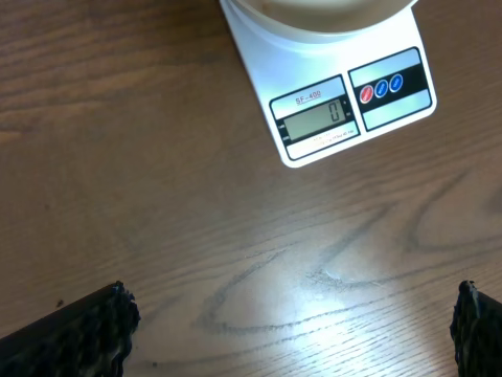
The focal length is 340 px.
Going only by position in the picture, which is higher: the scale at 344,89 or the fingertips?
the scale at 344,89
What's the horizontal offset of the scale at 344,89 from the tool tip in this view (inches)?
1.6 to the right
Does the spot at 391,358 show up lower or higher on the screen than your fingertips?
lower
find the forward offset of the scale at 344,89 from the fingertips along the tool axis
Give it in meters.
0.229
